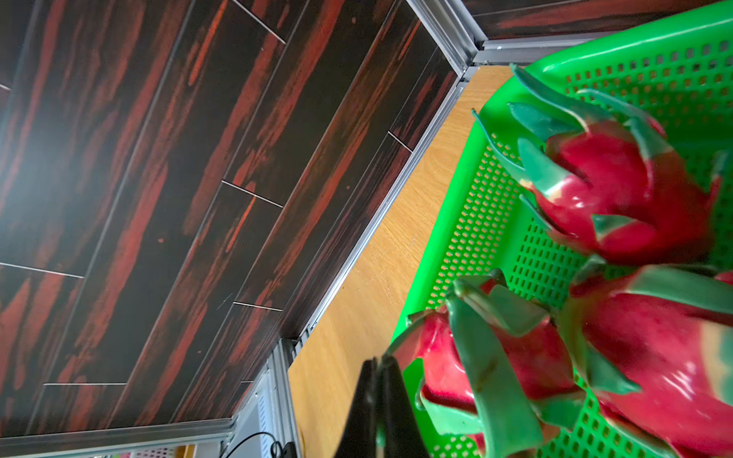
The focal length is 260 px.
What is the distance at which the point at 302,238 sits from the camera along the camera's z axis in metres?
0.55

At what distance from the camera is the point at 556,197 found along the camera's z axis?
0.651 ft

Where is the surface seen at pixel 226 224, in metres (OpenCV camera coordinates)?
(-0.266, -0.005, 0.472)

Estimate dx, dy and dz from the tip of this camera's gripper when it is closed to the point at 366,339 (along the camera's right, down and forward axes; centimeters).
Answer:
(-0.8, 12.7, 33.9)

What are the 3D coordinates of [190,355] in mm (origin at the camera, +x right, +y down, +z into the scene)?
(-401, 267, 568)

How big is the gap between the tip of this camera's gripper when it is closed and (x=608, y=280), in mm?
177

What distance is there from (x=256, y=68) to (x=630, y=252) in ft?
1.56

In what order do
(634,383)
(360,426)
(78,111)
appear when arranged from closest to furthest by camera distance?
(360,426) < (634,383) < (78,111)

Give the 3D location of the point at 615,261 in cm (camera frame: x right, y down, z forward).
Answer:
(17.5, 2.3, 18.3)

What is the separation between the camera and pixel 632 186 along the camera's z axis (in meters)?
0.17

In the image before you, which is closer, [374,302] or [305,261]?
[374,302]

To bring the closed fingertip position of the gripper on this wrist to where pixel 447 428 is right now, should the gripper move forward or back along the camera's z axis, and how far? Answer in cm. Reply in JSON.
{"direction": "forward", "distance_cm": 3.1}

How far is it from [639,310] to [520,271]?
143 millimetres

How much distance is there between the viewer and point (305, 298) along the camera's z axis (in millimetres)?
634

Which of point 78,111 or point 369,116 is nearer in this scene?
point 78,111

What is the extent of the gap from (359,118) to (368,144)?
0.05 metres

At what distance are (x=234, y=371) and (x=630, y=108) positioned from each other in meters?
0.82

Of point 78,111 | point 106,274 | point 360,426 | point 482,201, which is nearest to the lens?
point 360,426

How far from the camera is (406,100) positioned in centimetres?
51.1

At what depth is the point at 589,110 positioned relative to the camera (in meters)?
0.20

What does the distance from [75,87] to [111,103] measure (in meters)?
0.03

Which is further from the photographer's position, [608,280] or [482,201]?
[482,201]

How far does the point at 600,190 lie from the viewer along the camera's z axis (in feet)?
0.59

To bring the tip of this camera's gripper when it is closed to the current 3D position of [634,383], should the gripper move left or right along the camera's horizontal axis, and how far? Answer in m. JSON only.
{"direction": "right", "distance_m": 0.143}

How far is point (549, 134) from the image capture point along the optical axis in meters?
0.23

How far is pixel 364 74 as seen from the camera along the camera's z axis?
1.494 feet

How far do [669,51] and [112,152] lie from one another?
609mm
